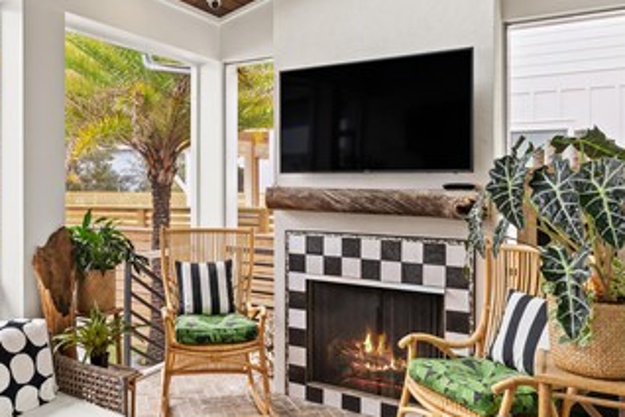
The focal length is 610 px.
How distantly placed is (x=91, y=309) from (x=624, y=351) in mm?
2449

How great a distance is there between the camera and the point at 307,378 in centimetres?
401

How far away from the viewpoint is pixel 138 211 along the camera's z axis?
4.42 metres

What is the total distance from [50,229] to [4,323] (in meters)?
0.75

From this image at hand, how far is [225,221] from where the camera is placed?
4.89 m

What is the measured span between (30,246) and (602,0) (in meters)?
3.39

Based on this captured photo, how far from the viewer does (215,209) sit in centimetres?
485

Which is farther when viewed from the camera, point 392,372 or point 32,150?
point 392,372

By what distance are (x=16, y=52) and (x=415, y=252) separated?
2505mm

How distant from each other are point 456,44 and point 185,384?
2.74 meters

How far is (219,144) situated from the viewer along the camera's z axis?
484 centimetres

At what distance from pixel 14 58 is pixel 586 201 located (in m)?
2.75

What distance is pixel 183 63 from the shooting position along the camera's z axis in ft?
15.5

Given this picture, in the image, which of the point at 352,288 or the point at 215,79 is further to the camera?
the point at 215,79

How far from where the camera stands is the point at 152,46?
4.17 metres

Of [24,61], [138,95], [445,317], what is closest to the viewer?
[24,61]

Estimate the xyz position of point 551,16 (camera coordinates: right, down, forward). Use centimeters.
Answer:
(132, -109, 377)

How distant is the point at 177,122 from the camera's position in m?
4.74

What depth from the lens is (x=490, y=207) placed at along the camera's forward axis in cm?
337

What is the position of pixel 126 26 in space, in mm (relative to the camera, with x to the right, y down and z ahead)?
(-1213, -1183, 3818)

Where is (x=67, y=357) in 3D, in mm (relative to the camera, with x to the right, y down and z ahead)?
(-1234, 750, 2899)

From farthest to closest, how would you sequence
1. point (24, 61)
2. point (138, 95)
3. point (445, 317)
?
point (138, 95)
point (445, 317)
point (24, 61)

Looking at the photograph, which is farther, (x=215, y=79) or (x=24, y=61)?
(x=215, y=79)
